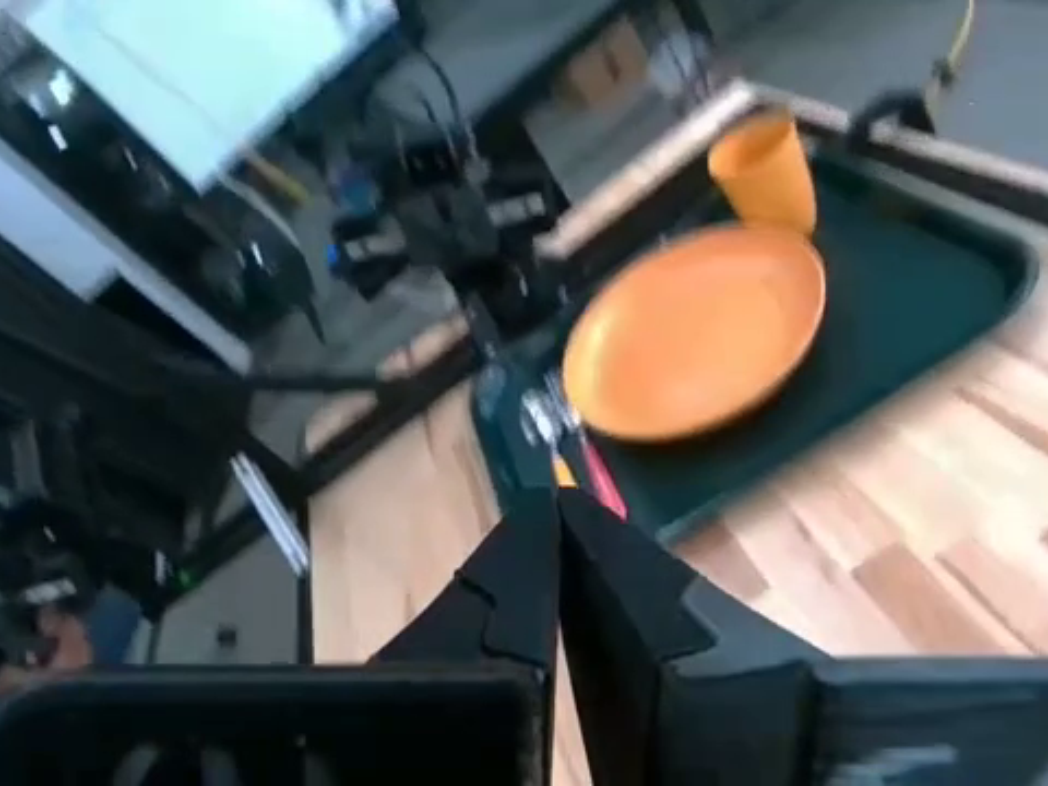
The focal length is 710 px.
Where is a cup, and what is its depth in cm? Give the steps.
Location: (758, 169)
Opposite edges: (743, 122), (779, 230)
Size in the image = √((779 - 743)² + (230 - 122)²) = 114 px
True size ≈ 10.4 cm
Depth = focal length × true size / size in the image = 710 × 10.4 / 114 = 64.8 cm
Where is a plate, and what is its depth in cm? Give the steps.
Location: (695, 328)
Opposite edges: (569, 397), (825, 269)
Size in the image = √((825 - 569)² + (397 - 269)²) = 286 px
True size ≈ 24.4 cm
Depth = focal length × true size / size in the image = 710 × 24.4 / 286 = 60.6 cm
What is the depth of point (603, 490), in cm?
60.4
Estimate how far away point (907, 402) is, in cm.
49.5
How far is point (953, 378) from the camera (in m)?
0.486
